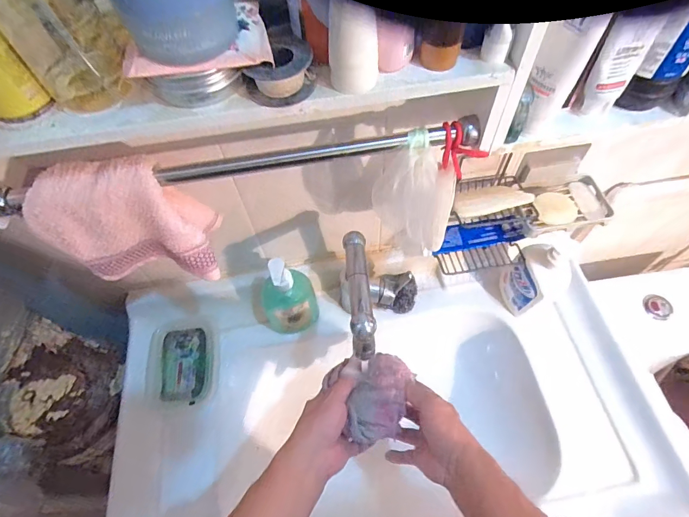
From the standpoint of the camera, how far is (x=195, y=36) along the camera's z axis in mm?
277

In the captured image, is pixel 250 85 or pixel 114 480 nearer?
pixel 250 85

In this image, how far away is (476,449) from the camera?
1.369 ft

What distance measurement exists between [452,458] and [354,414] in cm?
12.3

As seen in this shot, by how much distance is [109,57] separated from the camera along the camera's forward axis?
0.309 meters

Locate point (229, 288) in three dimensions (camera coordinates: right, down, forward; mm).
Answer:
(-200, 52, 686)

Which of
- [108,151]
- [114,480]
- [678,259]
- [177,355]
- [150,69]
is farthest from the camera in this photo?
[678,259]

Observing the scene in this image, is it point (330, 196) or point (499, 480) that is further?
point (330, 196)

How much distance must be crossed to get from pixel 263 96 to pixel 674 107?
413 millimetres

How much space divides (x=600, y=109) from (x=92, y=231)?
0.528 meters

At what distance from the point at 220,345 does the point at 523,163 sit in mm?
548

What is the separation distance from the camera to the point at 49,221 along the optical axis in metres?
0.377

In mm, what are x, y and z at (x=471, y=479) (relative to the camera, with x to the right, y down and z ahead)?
(132, 230, 409)

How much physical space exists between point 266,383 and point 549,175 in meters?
0.588

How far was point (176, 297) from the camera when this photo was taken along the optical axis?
705mm

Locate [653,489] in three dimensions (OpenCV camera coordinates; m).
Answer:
(0.423, 0.316, 0.539)

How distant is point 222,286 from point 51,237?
1.019ft

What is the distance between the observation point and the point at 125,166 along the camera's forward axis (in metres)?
0.365

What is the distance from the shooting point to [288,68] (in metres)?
0.301

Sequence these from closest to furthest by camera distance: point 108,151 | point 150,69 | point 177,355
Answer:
point 150,69, point 108,151, point 177,355

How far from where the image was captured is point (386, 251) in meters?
0.703

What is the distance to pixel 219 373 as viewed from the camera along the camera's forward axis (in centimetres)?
64.1
